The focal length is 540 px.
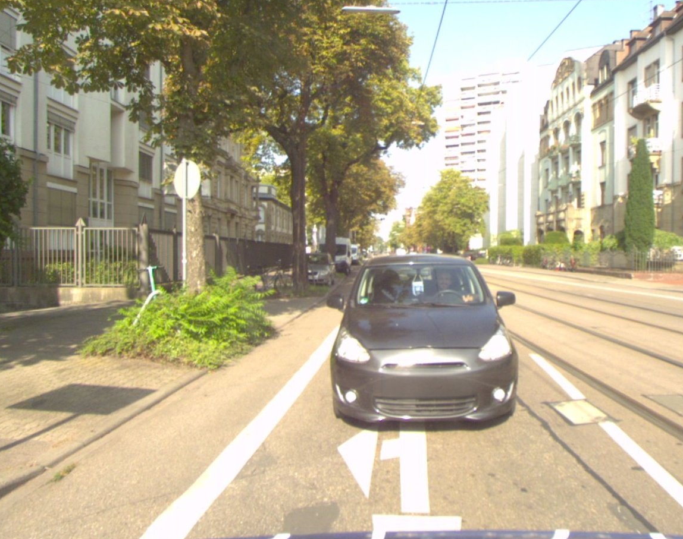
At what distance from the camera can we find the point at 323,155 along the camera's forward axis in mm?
28517

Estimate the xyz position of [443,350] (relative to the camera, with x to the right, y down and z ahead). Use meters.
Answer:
(0.88, 0.68, 4.51)

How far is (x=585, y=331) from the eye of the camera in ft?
33.8

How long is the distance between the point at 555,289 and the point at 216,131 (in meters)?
16.2

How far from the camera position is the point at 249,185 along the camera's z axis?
55.0 m

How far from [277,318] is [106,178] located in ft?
58.1

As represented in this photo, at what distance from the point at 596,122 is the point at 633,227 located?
72.3ft

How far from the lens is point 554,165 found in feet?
182

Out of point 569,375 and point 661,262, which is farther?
point 661,262

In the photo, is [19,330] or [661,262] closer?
[19,330]

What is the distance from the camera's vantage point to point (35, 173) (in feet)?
67.7

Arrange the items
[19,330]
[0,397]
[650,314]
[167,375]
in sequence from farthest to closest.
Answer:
1. [650,314]
2. [19,330]
3. [167,375]
4. [0,397]

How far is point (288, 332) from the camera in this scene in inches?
463

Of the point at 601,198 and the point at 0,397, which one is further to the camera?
the point at 601,198

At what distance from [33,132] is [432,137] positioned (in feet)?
69.6

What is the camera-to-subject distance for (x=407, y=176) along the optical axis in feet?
150

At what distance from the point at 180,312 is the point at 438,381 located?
16.4ft

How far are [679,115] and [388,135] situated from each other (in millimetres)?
19358

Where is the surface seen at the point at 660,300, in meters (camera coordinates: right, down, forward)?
(10.36, 1.01, 16.79)

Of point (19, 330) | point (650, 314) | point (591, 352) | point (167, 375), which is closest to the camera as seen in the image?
point (167, 375)

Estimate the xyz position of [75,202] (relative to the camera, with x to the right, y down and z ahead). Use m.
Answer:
(-11.04, -2.82, 23.58)

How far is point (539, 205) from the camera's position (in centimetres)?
6139

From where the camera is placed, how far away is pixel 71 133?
2348cm
